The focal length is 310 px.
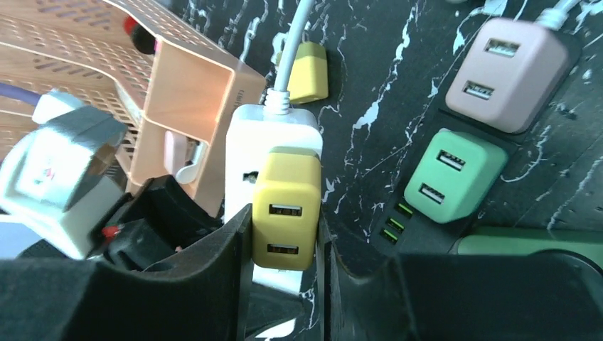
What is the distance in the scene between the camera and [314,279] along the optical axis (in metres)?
0.30

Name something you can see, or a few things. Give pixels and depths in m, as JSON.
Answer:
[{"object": "pink plug", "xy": [508, 71], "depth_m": 0.123}, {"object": "green plug", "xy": [455, 174], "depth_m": 0.139}, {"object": "black power strip", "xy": [427, 235], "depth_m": 0.194}, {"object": "yellow plug", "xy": [286, 206], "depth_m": 0.119}, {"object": "white socket", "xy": [269, 131], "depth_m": 0.155}]

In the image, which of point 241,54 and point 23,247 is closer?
point 241,54

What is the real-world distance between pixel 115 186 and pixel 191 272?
15.5cm

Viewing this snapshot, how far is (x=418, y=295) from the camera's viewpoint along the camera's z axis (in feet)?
0.11

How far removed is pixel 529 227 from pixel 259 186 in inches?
6.65

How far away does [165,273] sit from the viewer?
0.07m

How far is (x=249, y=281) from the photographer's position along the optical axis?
128 mm

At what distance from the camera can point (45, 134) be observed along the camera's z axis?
0.436 feet

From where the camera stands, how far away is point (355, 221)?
26.3 centimetres

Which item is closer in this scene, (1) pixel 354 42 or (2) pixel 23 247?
(1) pixel 354 42

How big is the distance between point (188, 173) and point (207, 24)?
0.19 metres

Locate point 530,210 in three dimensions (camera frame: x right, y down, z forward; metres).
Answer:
(0.137, 0.022, 0.183)

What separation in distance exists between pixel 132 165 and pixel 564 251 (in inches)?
14.84

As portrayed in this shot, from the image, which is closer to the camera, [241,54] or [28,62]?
[241,54]

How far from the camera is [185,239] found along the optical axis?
0.22 meters

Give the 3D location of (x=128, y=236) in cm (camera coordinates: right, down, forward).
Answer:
(-8.5, 3.1, 14.9)

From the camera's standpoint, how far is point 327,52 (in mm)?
273
